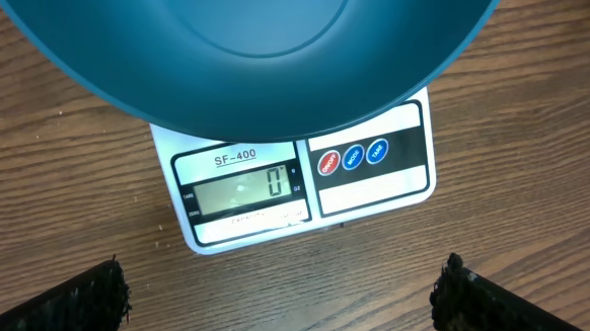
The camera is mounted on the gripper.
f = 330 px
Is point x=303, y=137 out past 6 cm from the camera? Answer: Yes.
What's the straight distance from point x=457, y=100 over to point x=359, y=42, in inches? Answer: 3.5 in.
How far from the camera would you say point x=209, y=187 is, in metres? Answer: 0.182 m.
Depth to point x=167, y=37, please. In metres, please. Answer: 0.158 m.
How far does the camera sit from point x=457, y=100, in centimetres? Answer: 21.1 cm.
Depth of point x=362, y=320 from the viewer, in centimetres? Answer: 22.0 cm.
